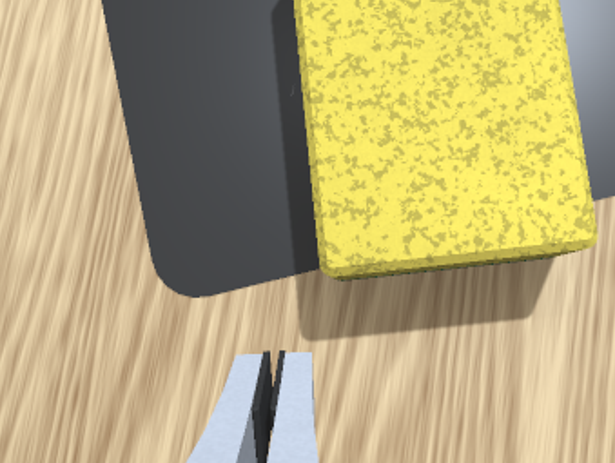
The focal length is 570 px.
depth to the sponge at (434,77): 5 in
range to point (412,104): 5 in
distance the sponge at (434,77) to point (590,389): 4 in
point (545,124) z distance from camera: 5 in
